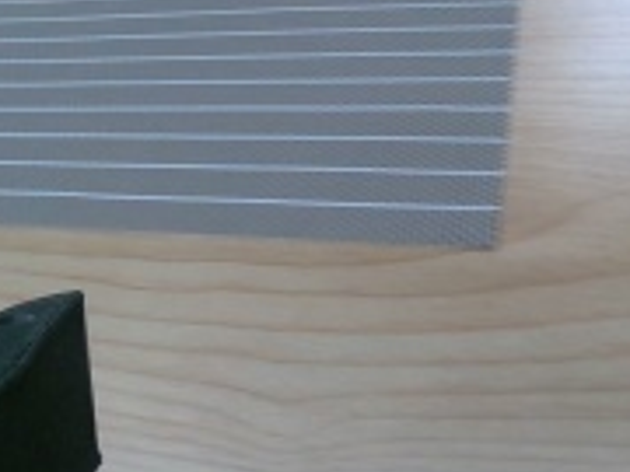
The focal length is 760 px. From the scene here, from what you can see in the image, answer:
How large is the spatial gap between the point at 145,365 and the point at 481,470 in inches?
3.28

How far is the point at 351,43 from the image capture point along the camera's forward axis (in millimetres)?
250

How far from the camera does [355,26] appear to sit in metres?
0.255

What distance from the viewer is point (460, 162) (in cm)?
20.7

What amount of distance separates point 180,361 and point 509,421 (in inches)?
3.07

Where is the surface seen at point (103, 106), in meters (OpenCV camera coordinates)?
(-0.069, -0.042, 0.254)

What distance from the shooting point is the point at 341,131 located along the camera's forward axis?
0.735 ft

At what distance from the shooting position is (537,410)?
0.157 m

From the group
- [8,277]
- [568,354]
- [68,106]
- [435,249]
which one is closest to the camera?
[568,354]

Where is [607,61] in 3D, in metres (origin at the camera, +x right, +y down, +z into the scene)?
(0.084, -0.050, 0.221)

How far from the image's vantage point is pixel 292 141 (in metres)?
0.225

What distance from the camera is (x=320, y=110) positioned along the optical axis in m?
0.231

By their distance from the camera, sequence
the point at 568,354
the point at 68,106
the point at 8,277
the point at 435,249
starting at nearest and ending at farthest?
the point at 568,354, the point at 435,249, the point at 8,277, the point at 68,106

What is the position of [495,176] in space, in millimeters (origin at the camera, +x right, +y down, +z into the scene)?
(47, -15, 201)

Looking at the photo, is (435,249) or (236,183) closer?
(435,249)

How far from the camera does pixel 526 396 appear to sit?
0.160m

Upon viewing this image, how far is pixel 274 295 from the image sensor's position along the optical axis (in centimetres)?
19.0

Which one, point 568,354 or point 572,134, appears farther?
point 572,134

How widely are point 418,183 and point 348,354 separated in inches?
2.16

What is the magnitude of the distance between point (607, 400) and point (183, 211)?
4.77 inches

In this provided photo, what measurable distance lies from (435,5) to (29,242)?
5.84 inches

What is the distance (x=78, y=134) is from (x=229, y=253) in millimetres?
78

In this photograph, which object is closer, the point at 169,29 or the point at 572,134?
the point at 572,134
